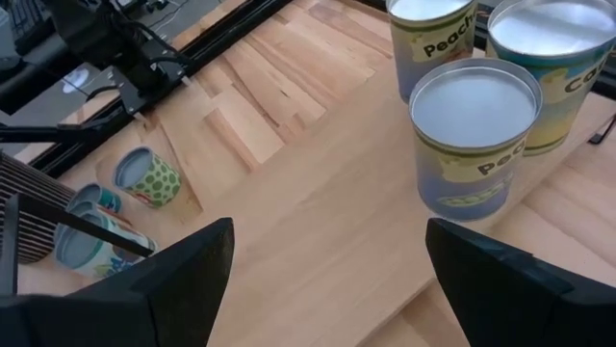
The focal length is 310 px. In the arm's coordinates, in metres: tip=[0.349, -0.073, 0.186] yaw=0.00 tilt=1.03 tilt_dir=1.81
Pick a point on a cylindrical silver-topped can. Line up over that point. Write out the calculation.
Cylindrical silver-topped can: at (433, 24)
Spot straight below the gripper: (396, 317)
Error right in the picture ≈ 0.071 m
Error up in the picture ≈ 0.175 m
Picture right, in the arm's axes = (cos(yaw), sin(yaw)) = (cos(0.00), sin(0.00)) = (1.000, 0.000)
Picture up, in the arm's axes = (-sin(yaw), cos(yaw)) = (0.000, 1.000)
Move = error right × picture right + error up × picture up = 0.071 × (1.000, 0.000) + 0.175 × (0.000, 1.000) = (0.071, 0.175) m
Target = tip + move = (0.349, -0.073) + (0.071, 0.175) = (0.420, 0.102) m
Length of the move = √(0.071² + 0.175²) = 0.189 m
Lined up already (within 0.02 m)? 0.189 ≥ 0.02, so no
